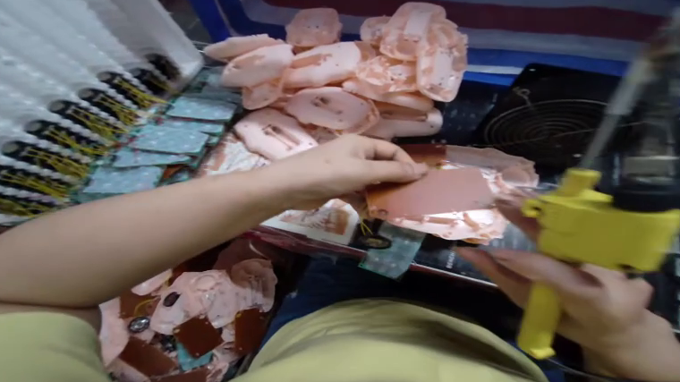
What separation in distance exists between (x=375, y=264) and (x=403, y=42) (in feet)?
1.116

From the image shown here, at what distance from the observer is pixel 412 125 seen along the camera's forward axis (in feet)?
1.108

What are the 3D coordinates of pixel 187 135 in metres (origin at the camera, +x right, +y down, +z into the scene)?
(-0.172, -0.083, 0.325)

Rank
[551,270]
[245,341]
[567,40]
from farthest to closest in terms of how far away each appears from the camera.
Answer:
[245,341]
[567,40]
[551,270]

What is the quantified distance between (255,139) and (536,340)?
34.9 centimetres

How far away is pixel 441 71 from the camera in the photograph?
0.314 meters

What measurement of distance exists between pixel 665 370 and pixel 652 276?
0.154 m

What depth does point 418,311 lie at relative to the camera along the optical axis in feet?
1.099

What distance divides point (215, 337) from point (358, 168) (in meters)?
0.471

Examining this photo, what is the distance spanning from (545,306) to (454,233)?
11.2 cm

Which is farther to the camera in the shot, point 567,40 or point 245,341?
point 245,341

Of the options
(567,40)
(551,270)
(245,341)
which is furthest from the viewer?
(245,341)

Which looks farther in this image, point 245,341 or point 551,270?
point 245,341

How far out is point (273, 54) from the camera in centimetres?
33.7

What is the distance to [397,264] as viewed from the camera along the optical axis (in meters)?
0.280

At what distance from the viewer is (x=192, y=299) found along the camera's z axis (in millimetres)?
450

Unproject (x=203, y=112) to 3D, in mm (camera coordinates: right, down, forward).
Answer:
(-160, -122, 339)

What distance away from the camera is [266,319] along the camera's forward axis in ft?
1.613

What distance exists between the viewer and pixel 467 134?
0.352m

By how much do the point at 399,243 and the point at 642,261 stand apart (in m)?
0.189

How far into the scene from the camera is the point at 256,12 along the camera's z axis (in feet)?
1.465

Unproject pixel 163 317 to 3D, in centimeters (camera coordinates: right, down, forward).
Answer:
(-27.6, 26.3, 45.1)

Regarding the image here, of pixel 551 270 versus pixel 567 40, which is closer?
pixel 551 270
